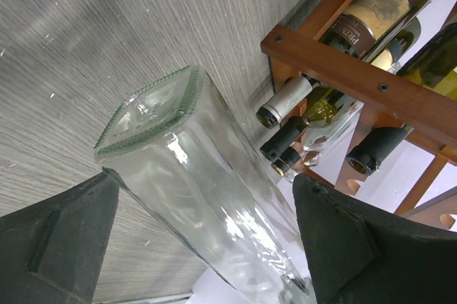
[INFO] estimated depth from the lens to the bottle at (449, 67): 27.8 cm
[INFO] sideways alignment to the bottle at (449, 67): right by 23.6 cm
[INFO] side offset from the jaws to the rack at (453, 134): right by 18.7 cm
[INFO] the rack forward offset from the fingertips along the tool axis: 6.3 cm
